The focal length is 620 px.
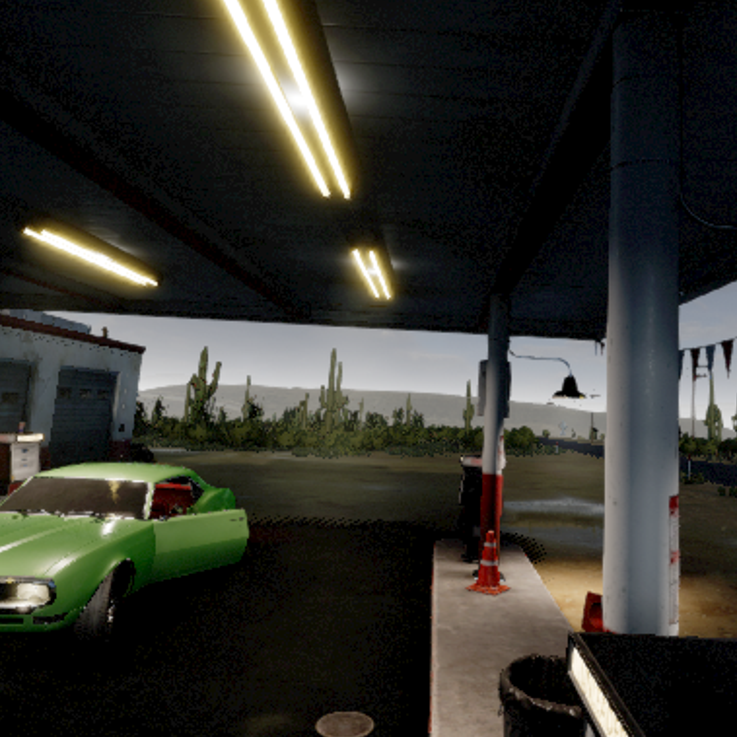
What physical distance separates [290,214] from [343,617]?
14.9ft

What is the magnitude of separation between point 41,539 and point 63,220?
3.45 metres

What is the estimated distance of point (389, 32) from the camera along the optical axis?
3.12m

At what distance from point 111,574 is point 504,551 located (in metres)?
5.99

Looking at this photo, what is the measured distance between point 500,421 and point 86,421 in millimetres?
17149

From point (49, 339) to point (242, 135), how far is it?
54.7 feet

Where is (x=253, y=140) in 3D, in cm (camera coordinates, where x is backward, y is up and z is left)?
(-469, 171, 83)

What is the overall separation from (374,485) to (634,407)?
63.4 ft

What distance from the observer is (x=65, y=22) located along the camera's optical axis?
3.41m

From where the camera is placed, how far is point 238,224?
701 cm

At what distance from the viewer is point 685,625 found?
276 inches

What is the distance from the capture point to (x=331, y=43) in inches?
130

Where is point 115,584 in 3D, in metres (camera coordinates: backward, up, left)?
(-6.87, -2.15, 2.49)

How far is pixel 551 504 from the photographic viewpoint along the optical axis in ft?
56.4

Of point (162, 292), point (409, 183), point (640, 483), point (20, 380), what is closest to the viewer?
point (640, 483)

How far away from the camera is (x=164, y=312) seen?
13022 mm

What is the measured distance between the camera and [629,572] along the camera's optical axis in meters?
2.29

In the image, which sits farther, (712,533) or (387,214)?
(712,533)

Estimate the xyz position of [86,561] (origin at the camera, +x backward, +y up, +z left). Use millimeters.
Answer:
(-6236, -1733, 2519)

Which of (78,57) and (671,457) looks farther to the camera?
(78,57)

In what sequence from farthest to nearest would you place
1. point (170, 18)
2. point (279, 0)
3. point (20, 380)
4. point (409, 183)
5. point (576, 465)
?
point (576, 465) → point (20, 380) → point (409, 183) → point (170, 18) → point (279, 0)

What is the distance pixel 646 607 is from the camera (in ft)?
7.38

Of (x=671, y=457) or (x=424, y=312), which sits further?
(x=424, y=312)
